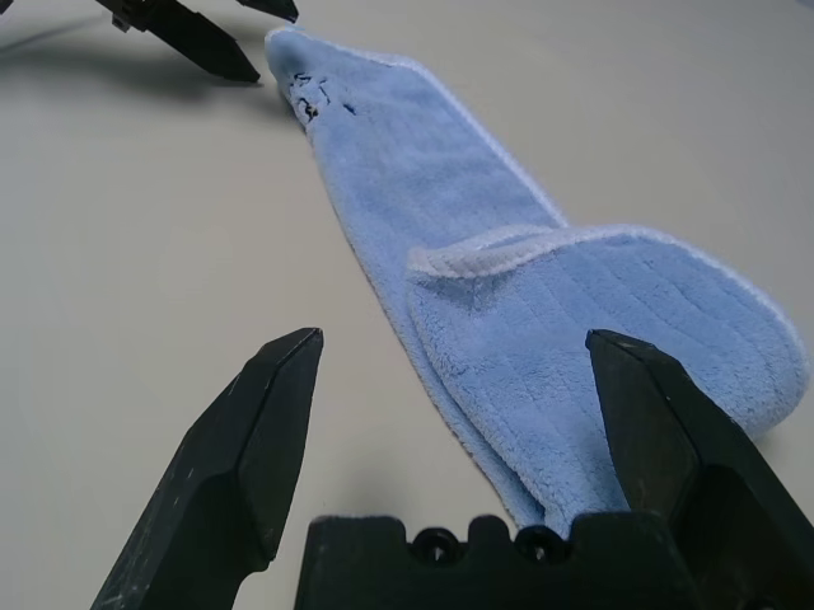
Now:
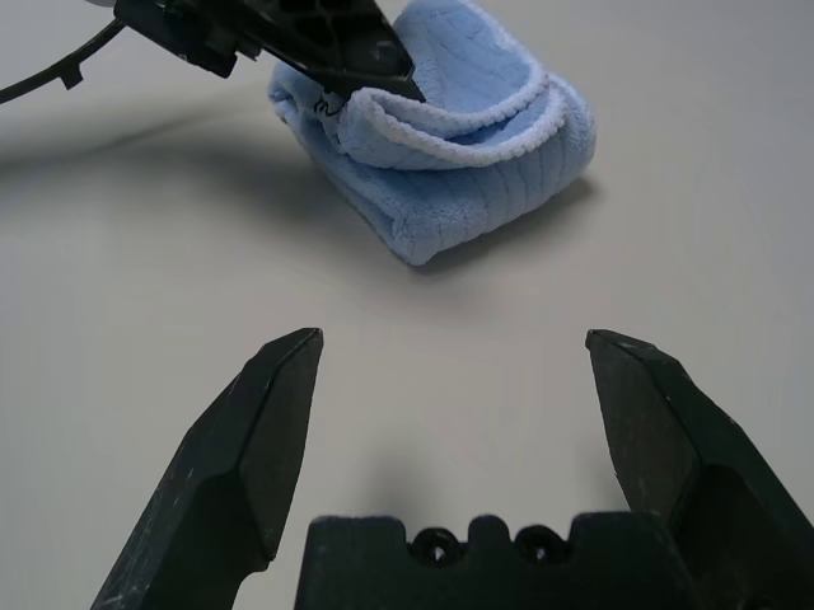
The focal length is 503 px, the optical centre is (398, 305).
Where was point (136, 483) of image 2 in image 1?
[80, 564]
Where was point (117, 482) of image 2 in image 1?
[57, 561]
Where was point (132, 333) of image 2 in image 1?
[94, 382]
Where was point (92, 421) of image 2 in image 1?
[35, 484]
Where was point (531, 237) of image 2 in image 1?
hidden
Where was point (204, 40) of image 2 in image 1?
moved
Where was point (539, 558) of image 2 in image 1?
on the gripper
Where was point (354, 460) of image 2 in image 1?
hidden
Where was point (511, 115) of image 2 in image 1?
moved
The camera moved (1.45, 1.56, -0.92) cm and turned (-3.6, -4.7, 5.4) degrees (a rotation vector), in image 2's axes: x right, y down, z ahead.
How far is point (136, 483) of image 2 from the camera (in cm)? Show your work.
Match in image 1: (80, 564)
Lens distortion: small
Corrected for the turn = (80, 564) rotated by (3.6, 4.7, -5.4) degrees = (165, 540)
Parallax in y = 540 - 483 = 57 px
Pixels from centre = 540 - 305 = 235 px
Depth = (focal length × move down - pixels from centre × move ahead) / parallax = (503 × 1.56 - 235 × (-0.92)) / 57 = (784.68 - (-216.2)) / 57 = 1000.88 / 57 = 17.6 cm
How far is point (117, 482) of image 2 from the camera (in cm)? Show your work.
Match in image 1: (57, 561)
Lens distortion: small
Corrected for the turn = (57, 561) rotated by (3.6, 4.7, -5.4) degrees = (145, 538)
Parallax in y = 538 - 482 = 56 px
Pixels from centre = 538 - 305 = 233 px
Depth = (focal length × move down - pixels from centre × move ahead) / parallax = (503 × 1.56 - 233 × (-0.92)) / 56 = (784.68 - (-214.36)) / 56 = 999.04 / 56 = 17.8 cm
